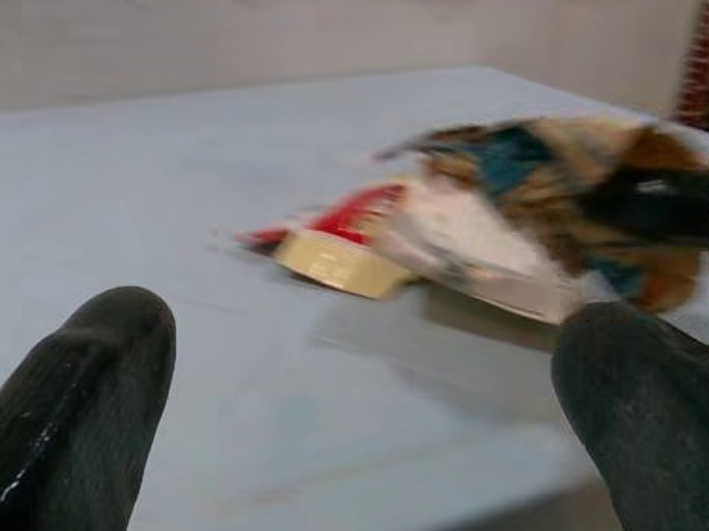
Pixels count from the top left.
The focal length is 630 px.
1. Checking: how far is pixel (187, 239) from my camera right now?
about 40.8 centimeters
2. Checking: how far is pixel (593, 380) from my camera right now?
about 9.5 centimeters
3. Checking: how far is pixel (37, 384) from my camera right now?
about 6.6 centimeters
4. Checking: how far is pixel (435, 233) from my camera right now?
about 35.6 centimeters
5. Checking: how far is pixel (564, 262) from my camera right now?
about 29.7 centimeters
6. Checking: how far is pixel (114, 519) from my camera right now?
about 7.6 centimeters
